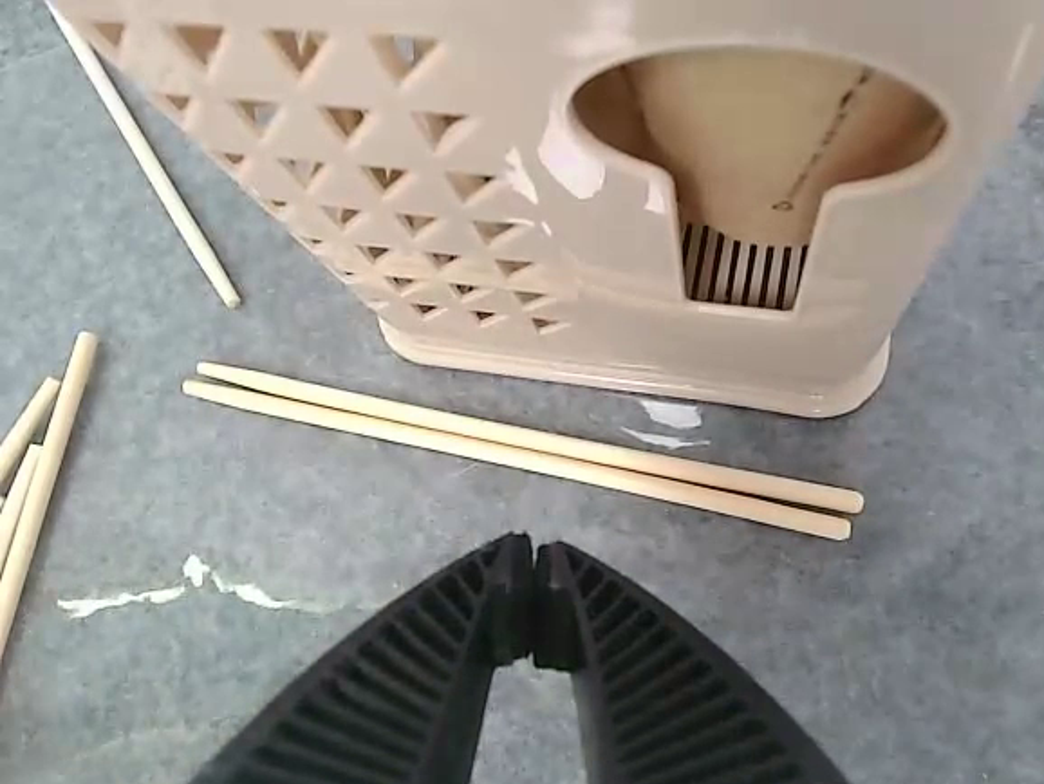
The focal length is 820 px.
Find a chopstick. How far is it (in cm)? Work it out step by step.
Pixel: (410, 436)
Endpoints: (185, 384), (850, 531)
Size in pixels = √((850 - 185)² + (531 - 384)²) = 681 px
True size ≈ 19.5 cm
Depth = focal length × true size / size in pixels = 820 × 19.5 / 681 = 23.5 cm
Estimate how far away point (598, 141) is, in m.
0.122
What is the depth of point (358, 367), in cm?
24.3
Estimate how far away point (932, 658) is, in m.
0.195
